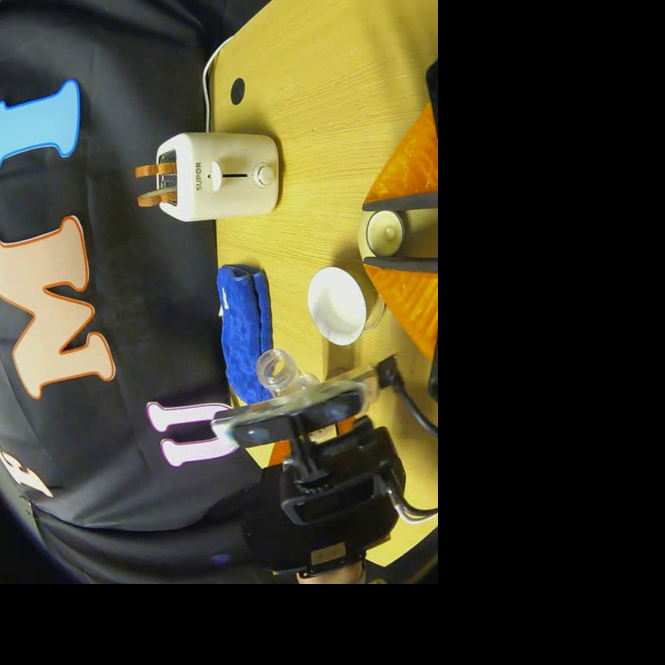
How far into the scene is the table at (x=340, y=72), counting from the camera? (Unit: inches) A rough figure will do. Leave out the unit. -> 8
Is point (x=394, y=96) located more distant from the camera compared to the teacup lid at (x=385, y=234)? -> yes
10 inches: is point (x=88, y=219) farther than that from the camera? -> yes
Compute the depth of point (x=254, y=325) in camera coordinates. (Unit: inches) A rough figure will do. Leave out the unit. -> 20
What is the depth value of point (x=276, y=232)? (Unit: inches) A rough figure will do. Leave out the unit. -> 17
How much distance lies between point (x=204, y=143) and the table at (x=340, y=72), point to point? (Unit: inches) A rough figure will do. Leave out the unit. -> 8
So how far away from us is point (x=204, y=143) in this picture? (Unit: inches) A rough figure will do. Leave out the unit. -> 12
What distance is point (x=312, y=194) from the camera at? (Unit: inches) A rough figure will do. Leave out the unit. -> 13
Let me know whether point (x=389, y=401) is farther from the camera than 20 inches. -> no
